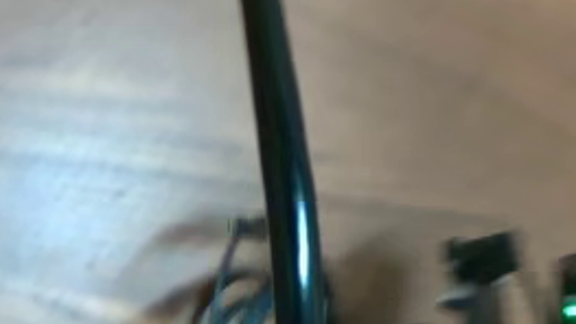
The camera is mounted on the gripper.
[request] Depth reading at pixel (456, 79)?
a: 30.7 centimetres b: 52.4 centimetres
[reply] b
[request] Depth reading at pixel (553, 27)?
a: 58.1 centimetres b: 12.3 centimetres c: 26.7 centimetres
[reply] a
[request] Depth reading at pixel (443, 86)?
a: 196.1 centimetres b: 26.6 centimetres c: 51.8 centimetres d: 100.8 centimetres
[reply] c
[request] Depth reading at pixel (522, 163)?
a: 19.3 centimetres b: 38.7 centimetres c: 54.9 centimetres d: 27.3 centimetres
[reply] c
[request] Depth reading at pixel (452, 25)?
a: 26.3 centimetres b: 52.7 centimetres
[reply] b
[request] Depth reading at pixel (134, 12)?
a: 41.2 centimetres b: 90.1 centimetres
[reply] a
